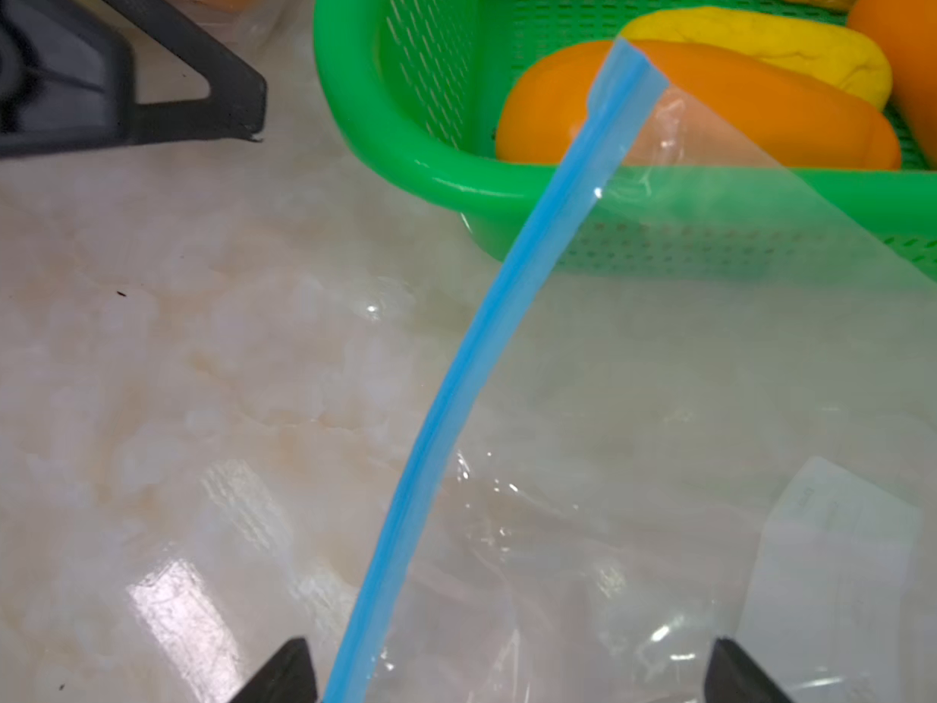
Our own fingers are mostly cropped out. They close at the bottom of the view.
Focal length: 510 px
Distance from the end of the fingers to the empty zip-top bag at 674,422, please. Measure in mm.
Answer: 134 mm.
